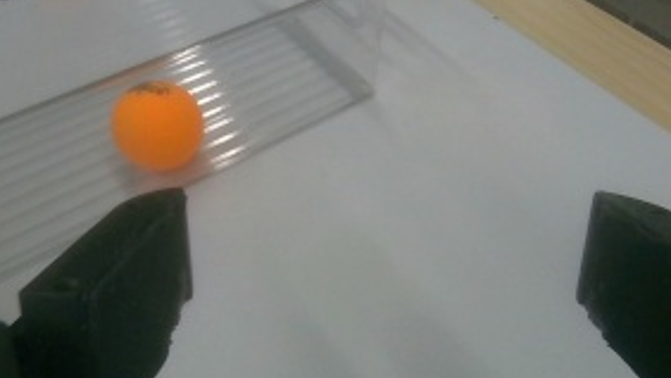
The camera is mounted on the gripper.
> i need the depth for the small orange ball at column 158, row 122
about 22.0 cm
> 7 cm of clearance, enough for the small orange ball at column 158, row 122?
yep
